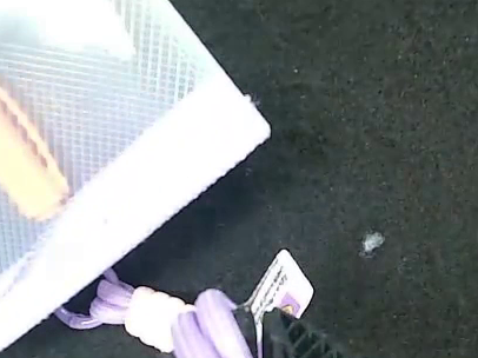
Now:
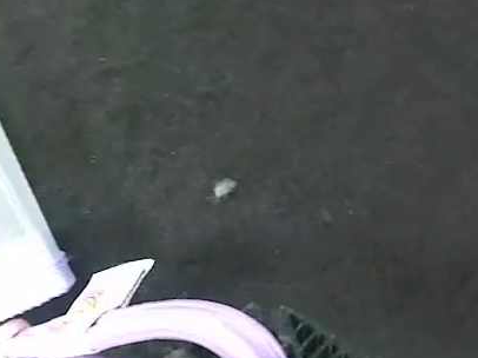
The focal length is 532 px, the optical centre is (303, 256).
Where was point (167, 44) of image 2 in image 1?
[371, 77]
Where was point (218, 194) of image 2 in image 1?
[366, 248]
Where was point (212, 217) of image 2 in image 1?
[350, 266]
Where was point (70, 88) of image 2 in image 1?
[253, 92]
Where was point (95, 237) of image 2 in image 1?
[222, 254]
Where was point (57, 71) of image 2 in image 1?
[246, 69]
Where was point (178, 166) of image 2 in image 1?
[333, 206]
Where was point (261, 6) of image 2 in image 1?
out of view
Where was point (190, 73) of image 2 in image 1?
[382, 114]
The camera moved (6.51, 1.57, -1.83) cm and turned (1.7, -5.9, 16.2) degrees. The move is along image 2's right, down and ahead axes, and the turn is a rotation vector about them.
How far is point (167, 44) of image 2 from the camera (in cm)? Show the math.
In image 1: (371, 77)
Lens distortion: small
Corrected for the turn = (371, 77) rotated by (-1.7, 5.9, -16.2) degrees = (375, 72)
Parallax in x = 375 − 167 = 208 px
Pixels from centre = 375 − 303 = 72 px
Depth = (focal length × move right − pixels from centre × move ahead) / parallax = (532 × 6.51 − 72 × (-1.83)) / 208 = (3463.32 − (-131.76)) / 208 = 3595.08 / 208 = 17.3 cm
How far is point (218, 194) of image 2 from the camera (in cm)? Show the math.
In image 1: (366, 248)
Lens distortion: small
Corrected for the turn = (366, 248) rotated by (-1.7, 5.9, -16.2) degrees = (419, 238)
Parallax in x = 419 − 218 = 201 px
Pixels from centre = 419 − 303 = 116 px
Depth = (focal length × move right − pixels from centre × move ahead) / parallax = (532 × 6.51 − 116 × (-1.83)) / 201 = (3463.32 − (-212.28)) / 201 = 3675.6 / 201 = 18.3 cm
